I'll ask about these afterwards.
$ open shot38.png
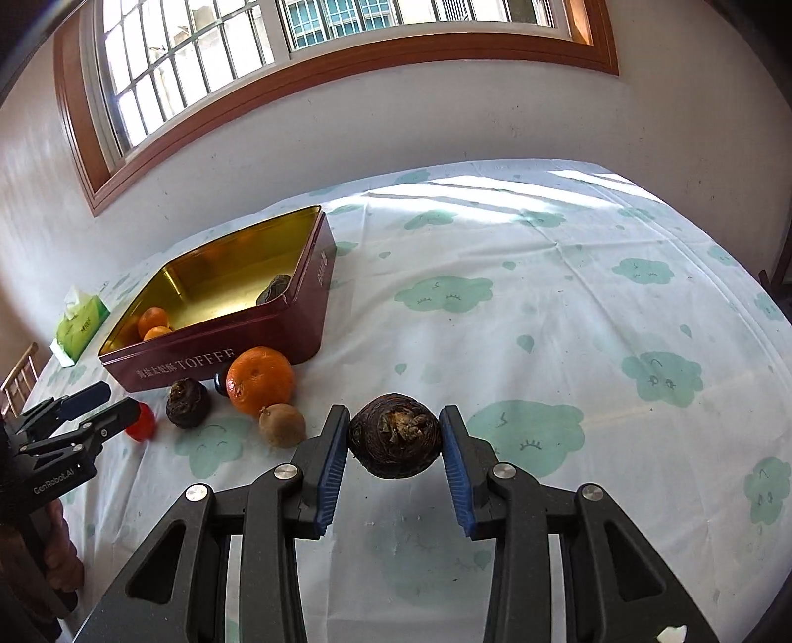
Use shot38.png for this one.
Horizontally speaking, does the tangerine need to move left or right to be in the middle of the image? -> right
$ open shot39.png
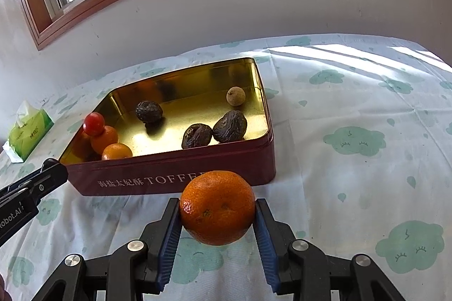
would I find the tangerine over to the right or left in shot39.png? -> left
